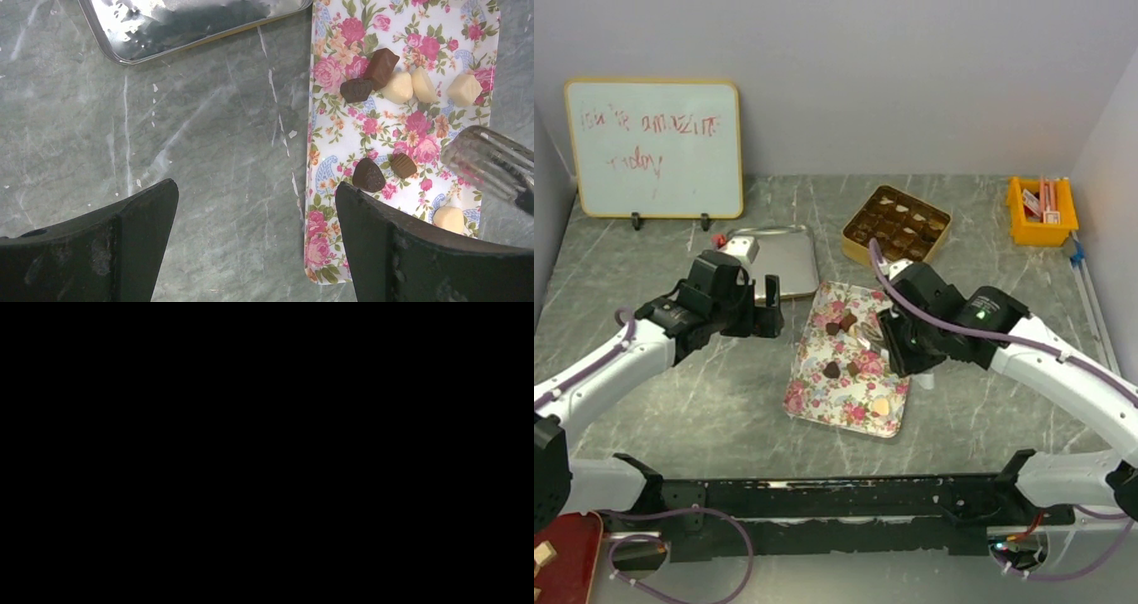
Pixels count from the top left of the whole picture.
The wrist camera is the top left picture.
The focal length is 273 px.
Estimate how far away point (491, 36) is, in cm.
29.0
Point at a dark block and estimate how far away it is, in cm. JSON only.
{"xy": [381, 66], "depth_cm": 25.6}
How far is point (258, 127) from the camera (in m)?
0.254
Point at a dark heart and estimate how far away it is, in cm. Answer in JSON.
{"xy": [368, 175], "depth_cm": 26.9}
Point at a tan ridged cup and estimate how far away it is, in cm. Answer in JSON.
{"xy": [403, 165], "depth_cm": 27.6}
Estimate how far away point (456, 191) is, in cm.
31.4
